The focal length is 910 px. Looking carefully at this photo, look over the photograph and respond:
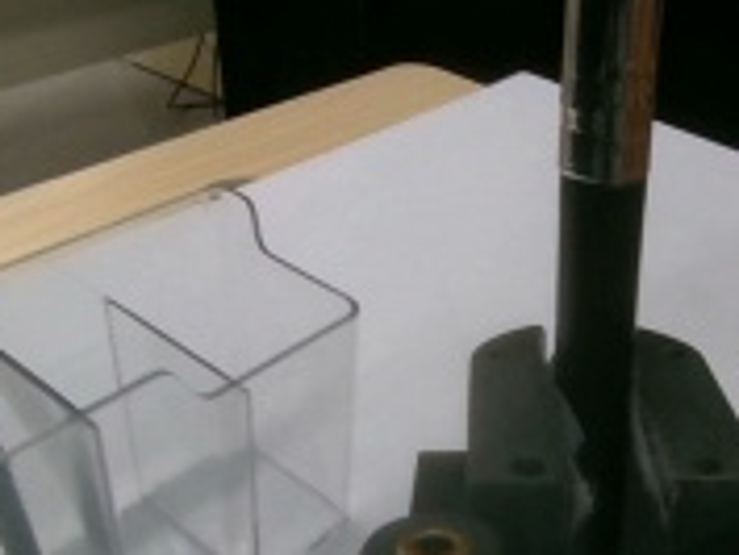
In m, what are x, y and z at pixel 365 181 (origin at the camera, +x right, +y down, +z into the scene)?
(0.000, -0.052, 0.506)

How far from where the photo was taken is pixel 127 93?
2088mm

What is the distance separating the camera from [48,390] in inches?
8.10

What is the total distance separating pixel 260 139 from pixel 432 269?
0.20 meters

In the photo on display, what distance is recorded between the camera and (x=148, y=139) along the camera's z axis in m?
1.99

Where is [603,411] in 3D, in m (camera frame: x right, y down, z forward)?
(0.021, 0.012, 0.078)

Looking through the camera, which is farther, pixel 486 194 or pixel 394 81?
pixel 394 81

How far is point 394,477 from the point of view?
1.039ft

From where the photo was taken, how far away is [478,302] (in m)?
0.41

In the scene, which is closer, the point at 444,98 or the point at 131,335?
the point at 131,335

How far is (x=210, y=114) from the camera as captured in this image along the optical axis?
2109mm

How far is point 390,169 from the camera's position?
52.1 centimetres

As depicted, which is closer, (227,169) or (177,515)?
(177,515)

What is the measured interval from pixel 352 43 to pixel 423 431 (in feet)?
4.28

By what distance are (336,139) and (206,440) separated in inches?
15.46

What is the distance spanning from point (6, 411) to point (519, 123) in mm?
422

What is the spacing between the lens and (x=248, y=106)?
1.51m
